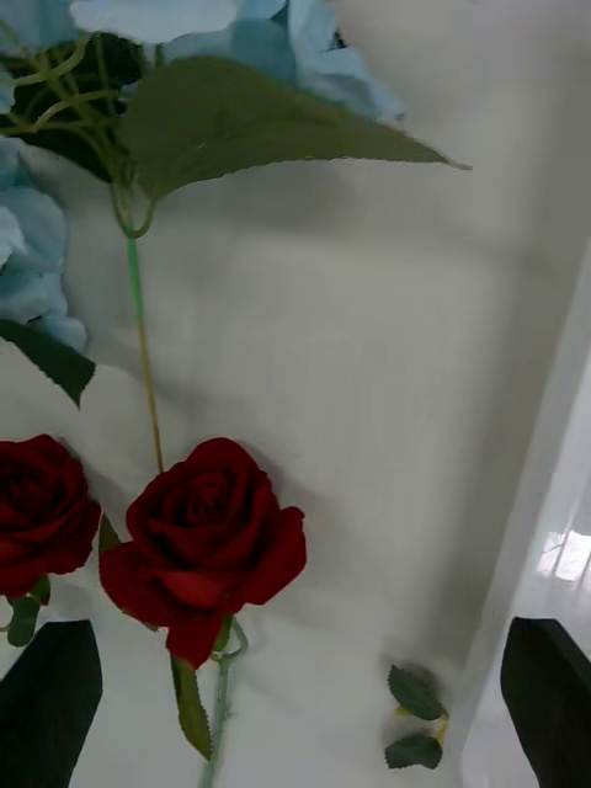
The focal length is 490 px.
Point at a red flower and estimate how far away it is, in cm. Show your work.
Pixel: (205, 549)
Endpoints: (130, 616), (271, 485)
Size in pixels = √((271 − 130)² + (616 − 485)²) = 192 px
Real size ≈ 8.6 cm
Distance = focal length × real size / size in pixels = 490 × 8.6 / 192 = 21.9 cm
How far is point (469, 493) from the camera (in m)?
0.23
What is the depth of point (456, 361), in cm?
21.0
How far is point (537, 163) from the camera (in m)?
0.18
